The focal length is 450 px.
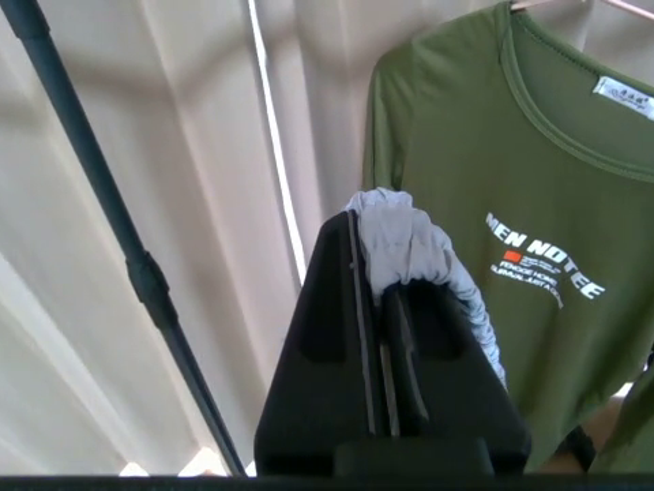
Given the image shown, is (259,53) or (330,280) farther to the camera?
(259,53)

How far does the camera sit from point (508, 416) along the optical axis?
0.071m

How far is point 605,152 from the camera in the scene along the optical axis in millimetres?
379

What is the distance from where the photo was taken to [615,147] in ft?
1.225

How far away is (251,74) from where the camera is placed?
19.15 inches

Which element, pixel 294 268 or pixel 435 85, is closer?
pixel 435 85

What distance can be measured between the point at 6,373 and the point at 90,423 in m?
0.246

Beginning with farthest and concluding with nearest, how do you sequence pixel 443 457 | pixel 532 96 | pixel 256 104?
pixel 256 104, pixel 532 96, pixel 443 457

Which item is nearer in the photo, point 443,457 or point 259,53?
point 443,457

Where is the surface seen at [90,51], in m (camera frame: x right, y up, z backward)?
(-0.249, 0.205, -0.470)

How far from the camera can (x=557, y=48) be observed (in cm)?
37.0

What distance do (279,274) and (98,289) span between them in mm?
280

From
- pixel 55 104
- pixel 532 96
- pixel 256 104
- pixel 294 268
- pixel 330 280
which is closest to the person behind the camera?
pixel 330 280

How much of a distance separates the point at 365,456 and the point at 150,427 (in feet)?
3.291

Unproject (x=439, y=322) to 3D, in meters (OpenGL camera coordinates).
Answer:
(0.023, -0.016, -0.093)

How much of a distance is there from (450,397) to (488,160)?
1.408 ft

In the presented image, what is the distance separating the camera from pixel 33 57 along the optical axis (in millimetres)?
306

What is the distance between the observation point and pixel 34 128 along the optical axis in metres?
0.530

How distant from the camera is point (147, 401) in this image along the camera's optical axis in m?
0.879

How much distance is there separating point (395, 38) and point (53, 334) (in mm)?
652

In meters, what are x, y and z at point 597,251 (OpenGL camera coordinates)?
(0.259, -0.006, -0.427)

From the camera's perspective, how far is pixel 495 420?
2.75 inches

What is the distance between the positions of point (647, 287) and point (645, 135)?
141 mm
